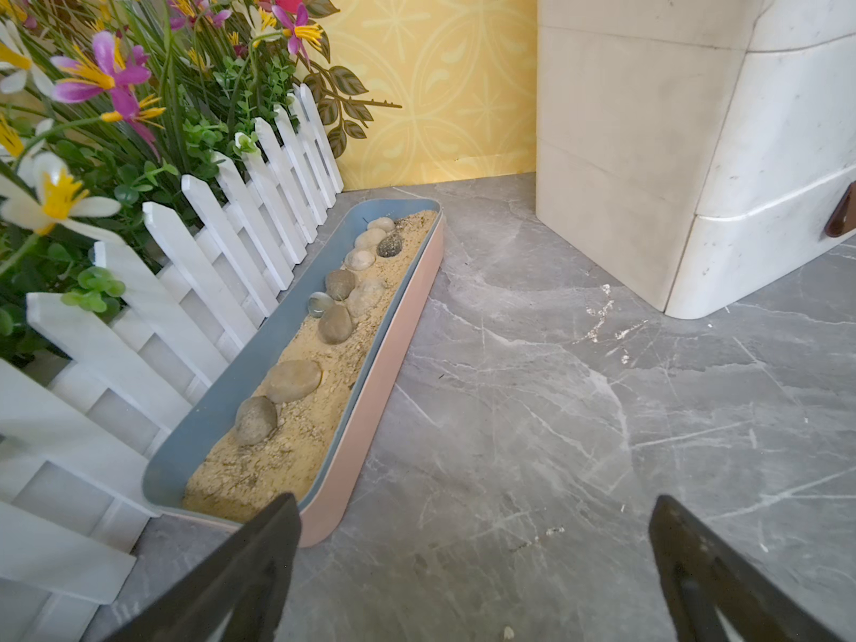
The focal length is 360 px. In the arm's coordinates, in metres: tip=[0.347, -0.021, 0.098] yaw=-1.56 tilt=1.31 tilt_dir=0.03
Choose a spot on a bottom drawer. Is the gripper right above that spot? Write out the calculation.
Bottom drawer: at (742, 250)
Where the gripper would land: (489, 604)
Error right in the picture ≈ 0.171 m
Error up in the picture ≈ 0.155 m
Picture right, in the arm's axes = (cos(yaw), sin(yaw)) = (cos(-1.56), sin(-1.56)) = (0.011, -1.000)
Picture up, in the arm's axes = (-sin(yaw), cos(yaw)) = (1.000, 0.011)
Move = error right × picture right + error up × picture up = 0.171 × (0.011, -1.000) + 0.155 × (1.000, 0.011) = (0.157, -0.169) m
Goal = tip + move = (0.347, -0.021) + (0.157, -0.169) = (0.504, -0.190) m
Distance to move = √(0.157² + (-0.169)²) = 0.231 m
Lined up (within 0.02 m)? 0.231 ≥ 0.02, so no
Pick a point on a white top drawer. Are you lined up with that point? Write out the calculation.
White top drawer: at (814, 112)
Where the gripper would land: (489, 604)
Error right in the picture ≈ 0.181 m
Error up in the picture ≈ 0.162 m
Picture right, in the arm's axes = (cos(yaw), sin(yaw)) = (cos(-1.56), sin(-1.56)) = (0.011, -1.000)
Picture up, in the arm's axes = (-sin(yaw), cos(yaw)) = (1.000, 0.011)
Move = error right × picture right + error up × picture up = 0.181 × (0.011, -1.000) + 0.162 × (1.000, 0.011) = (0.164, -0.179) m
Goal = tip + move = (0.347, -0.021) + (0.164, -0.179) = (0.511, -0.200) m
Distance to move = √(0.164² + (-0.179)²) = 0.243 m
Lined up (within 0.02 m)? 0.243 ≥ 0.02, so no
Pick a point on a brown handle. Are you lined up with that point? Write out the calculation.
Brown handle: at (849, 215)
Where the gripper would land: (489, 604)
Error right in the picture ≈ 0.264 m
Error up in the picture ≈ 0.190 m
Picture right, in the arm's axes = (cos(yaw), sin(yaw)) = (cos(-1.56), sin(-1.56)) = (0.011, -1.000)
Picture up, in the arm's axes = (-sin(yaw), cos(yaw)) = (1.000, 0.011)
Move = error right × picture right + error up × picture up = 0.264 × (0.011, -1.000) + 0.190 × (1.000, 0.011) = (0.193, -0.262) m
Goal = tip + move = (0.347, -0.021) + (0.193, -0.262) = (0.540, -0.283) m
Distance to move = √(0.193² + (-0.262)²) = 0.325 m
Lined up (within 0.02 m)? 0.325 ≥ 0.02, so no
